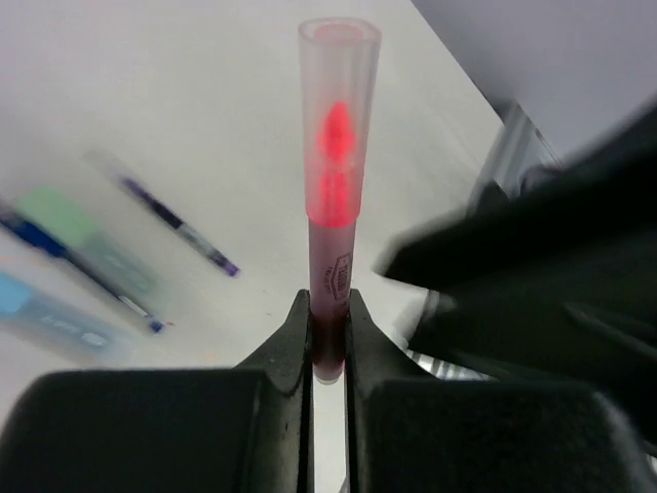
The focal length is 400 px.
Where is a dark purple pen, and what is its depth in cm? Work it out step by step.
Location: (190, 235)
Endpoints: (124, 178), (235, 274)
Span in the image = sqrt((235 - 124)^2 + (274 - 178)^2) = 147 px
Real span: about 11.3 cm
Distance = focal length * real span / span in the image = 400 * 11.3 / 147 = 30.7 cm
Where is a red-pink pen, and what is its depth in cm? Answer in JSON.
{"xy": [339, 48], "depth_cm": 5.7}
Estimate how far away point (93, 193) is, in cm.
29.4
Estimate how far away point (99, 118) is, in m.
0.308
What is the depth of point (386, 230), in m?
0.454
